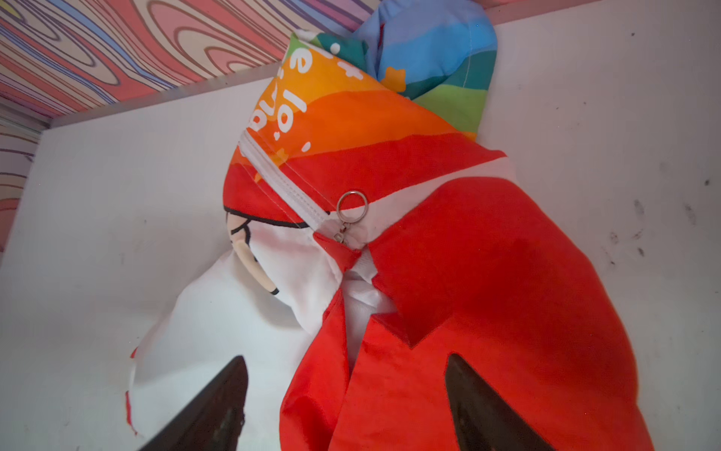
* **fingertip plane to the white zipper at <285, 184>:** 12.5 cm.
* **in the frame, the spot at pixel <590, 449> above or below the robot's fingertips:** Below.
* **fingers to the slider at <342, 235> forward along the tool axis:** 8.9 cm.
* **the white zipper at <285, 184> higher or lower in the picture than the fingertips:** Higher.
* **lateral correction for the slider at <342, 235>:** Left by 0.8 cm.
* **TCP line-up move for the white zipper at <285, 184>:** Left by 5.3 cm, up by 2.7 cm.
